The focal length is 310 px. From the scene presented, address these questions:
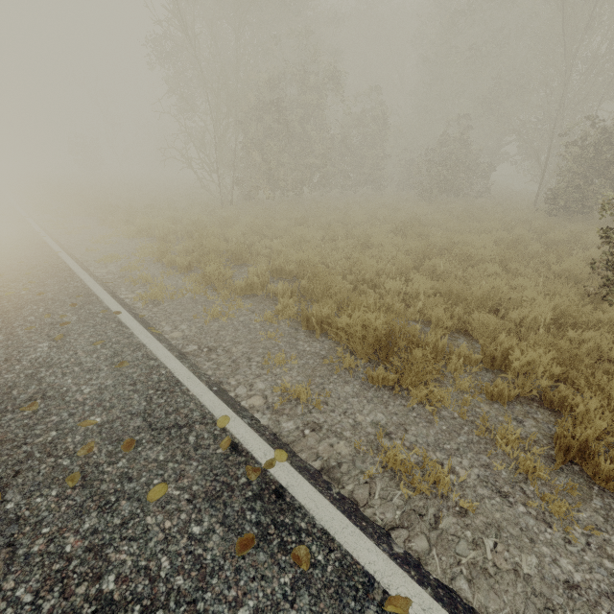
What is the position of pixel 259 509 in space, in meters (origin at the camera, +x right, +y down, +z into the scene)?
(-0.34, 1.44, 2.18)

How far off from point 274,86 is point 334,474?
1661cm

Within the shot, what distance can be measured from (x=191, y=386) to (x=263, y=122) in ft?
49.3

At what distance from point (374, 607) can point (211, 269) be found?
5423mm

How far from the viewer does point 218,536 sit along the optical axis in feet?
6.59

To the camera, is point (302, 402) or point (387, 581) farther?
point (302, 402)

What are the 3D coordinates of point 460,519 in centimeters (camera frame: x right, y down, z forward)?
(116, 160, 231)

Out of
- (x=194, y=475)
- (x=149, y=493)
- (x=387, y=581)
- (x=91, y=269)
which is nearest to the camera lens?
(x=387, y=581)

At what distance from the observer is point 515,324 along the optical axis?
5.10m

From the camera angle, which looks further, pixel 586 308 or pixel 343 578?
pixel 586 308

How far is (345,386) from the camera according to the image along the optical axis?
366 cm

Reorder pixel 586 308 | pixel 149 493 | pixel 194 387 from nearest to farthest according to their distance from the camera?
1. pixel 149 493
2. pixel 194 387
3. pixel 586 308

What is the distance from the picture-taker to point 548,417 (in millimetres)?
3240

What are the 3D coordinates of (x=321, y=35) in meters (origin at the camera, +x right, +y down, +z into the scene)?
(0.96, -17.50, 19.75)

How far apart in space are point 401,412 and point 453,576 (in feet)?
4.77

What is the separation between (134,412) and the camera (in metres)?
2.98

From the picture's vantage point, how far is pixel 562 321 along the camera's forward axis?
4.61 meters

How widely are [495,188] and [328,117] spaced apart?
46.4ft

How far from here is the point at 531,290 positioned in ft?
18.3

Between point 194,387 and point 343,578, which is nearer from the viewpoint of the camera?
point 343,578

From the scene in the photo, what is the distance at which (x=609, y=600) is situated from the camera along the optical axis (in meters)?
1.89

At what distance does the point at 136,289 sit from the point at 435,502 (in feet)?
20.2

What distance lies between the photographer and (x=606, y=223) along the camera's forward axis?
39.4 feet
